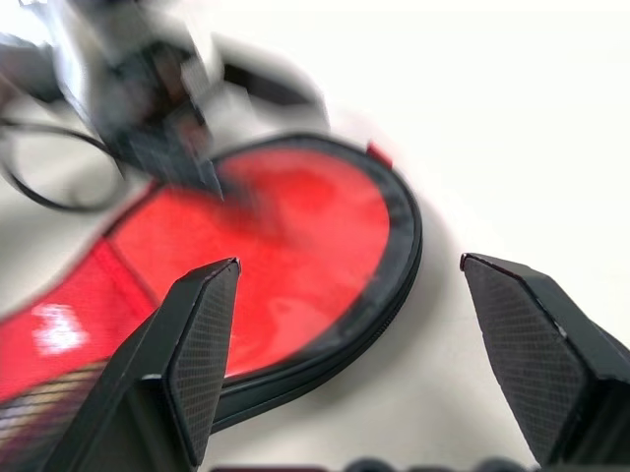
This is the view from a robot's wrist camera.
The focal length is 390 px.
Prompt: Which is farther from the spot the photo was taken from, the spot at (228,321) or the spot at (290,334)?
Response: spot at (290,334)

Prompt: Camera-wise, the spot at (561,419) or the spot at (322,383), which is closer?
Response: spot at (561,419)

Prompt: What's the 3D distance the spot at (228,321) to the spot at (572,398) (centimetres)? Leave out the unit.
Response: 6.9

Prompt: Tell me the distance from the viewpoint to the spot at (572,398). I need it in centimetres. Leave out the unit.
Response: 6.2

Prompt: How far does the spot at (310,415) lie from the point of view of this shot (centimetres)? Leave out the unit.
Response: 16.7

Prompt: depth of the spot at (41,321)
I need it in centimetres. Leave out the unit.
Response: 20.2

